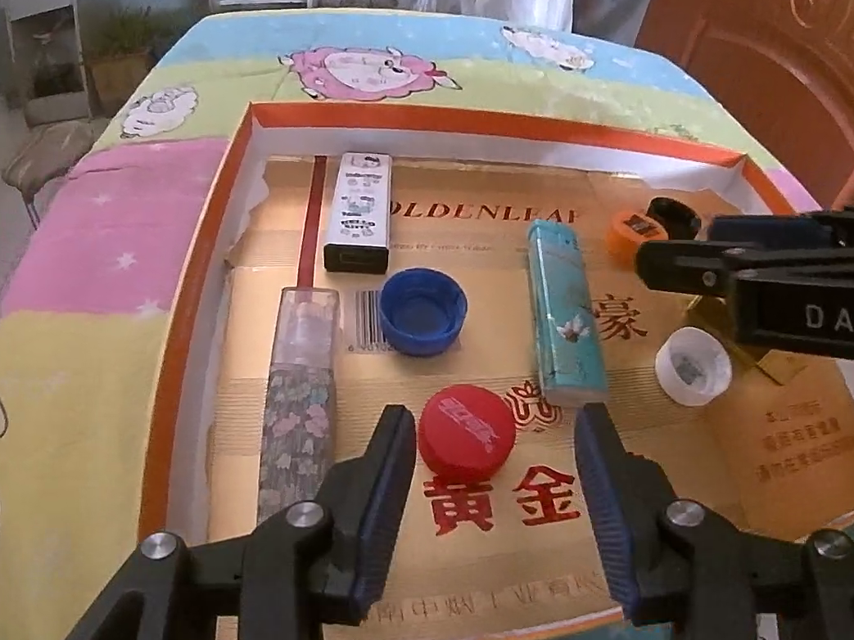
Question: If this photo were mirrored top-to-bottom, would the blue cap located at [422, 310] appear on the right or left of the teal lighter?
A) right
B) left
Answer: B

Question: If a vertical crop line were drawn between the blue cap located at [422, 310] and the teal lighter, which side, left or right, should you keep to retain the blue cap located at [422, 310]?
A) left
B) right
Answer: A

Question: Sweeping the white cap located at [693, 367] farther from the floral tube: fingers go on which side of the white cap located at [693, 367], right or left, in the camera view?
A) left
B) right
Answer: A

